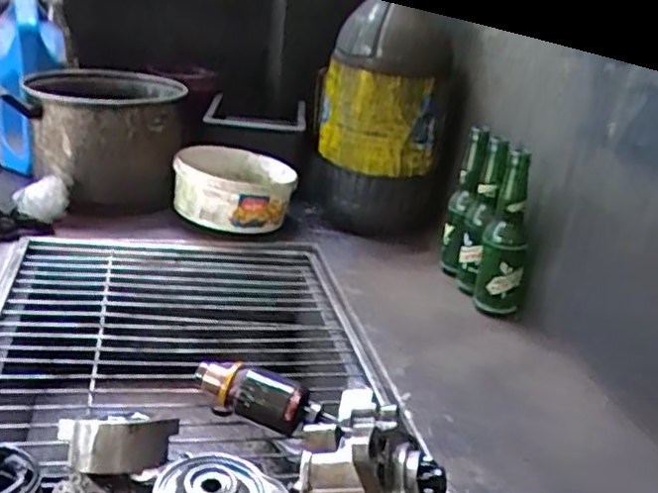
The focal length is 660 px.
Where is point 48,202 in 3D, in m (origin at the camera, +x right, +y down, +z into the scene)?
(-0.430, -0.067, 1.014)

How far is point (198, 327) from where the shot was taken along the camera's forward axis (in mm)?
838

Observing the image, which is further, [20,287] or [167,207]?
[167,207]

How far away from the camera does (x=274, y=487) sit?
55.1 cm

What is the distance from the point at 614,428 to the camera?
68.7cm

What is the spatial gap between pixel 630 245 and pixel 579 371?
0.519 ft

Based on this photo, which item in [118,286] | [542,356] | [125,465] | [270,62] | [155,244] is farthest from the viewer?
[270,62]

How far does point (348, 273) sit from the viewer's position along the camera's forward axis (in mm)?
969

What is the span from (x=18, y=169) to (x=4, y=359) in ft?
1.951

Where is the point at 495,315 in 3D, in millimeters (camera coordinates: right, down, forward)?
(220, 91, 875)

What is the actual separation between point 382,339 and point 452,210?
0.236 metres

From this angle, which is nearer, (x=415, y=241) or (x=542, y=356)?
(x=542, y=356)

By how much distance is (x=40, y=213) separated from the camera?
1.006m

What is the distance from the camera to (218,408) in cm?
66.6

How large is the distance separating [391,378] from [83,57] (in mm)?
1131

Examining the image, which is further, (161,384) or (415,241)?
(415,241)

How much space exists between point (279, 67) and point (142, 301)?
2.500 ft

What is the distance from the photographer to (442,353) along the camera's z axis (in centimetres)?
78.8

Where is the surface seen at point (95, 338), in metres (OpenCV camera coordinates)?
(-0.268, 0.105, 0.762)

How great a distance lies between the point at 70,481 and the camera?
0.521m

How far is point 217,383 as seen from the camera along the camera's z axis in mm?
670

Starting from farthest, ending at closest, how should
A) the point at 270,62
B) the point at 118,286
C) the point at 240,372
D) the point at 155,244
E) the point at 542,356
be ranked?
the point at 270,62 → the point at 155,244 → the point at 118,286 → the point at 542,356 → the point at 240,372

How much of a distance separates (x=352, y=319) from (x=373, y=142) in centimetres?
29.8
